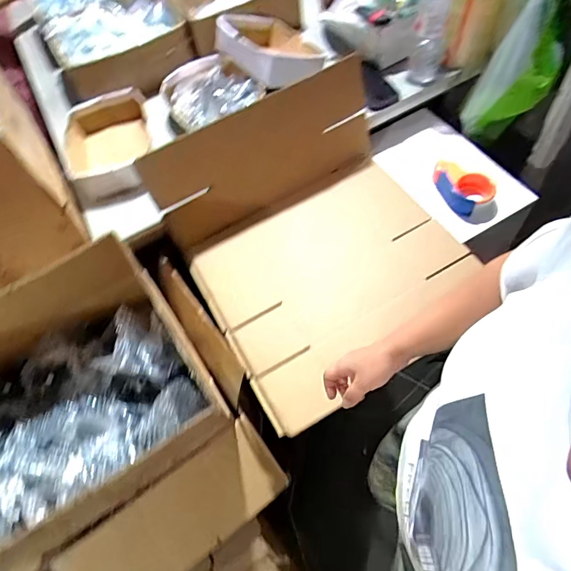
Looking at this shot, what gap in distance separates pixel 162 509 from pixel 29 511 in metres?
0.261

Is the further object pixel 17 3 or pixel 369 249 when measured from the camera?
pixel 17 3

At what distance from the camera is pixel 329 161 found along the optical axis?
0.955m

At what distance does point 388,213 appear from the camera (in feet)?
2.859

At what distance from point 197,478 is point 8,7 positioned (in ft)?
5.186

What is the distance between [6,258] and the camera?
807 mm

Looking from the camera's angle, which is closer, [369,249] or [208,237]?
[369,249]

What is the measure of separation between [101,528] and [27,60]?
1.253 metres

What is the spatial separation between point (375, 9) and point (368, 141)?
287mm

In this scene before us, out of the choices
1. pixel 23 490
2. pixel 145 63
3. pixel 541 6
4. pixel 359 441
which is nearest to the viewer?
pixel 23 490

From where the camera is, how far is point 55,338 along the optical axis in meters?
0.849

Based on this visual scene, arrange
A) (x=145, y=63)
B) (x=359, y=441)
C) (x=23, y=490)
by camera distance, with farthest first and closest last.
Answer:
(x=359, y=441) > (x=145, y=63) > (x=23, y=490)

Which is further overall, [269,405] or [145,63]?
[145,63]

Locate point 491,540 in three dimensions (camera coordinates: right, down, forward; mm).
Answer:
(137, 169, 280)

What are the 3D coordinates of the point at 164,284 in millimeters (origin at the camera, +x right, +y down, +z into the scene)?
(-270, -3, 941)

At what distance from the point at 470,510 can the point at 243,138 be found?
725 millimetres

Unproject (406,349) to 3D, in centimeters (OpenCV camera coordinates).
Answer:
(15.7, 8.3, 54.8)

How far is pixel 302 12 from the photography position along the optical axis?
1.097 meters

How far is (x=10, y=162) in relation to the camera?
0.696 m

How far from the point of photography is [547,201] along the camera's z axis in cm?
103.9

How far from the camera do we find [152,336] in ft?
2.714

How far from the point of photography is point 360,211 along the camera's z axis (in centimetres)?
87.2

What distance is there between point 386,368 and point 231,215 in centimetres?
53.6
